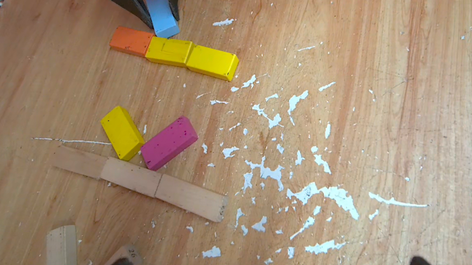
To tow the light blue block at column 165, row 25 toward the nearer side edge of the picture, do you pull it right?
no
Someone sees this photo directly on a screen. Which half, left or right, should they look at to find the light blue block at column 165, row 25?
left
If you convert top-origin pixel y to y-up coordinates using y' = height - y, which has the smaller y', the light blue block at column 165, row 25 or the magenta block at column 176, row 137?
the magenta block
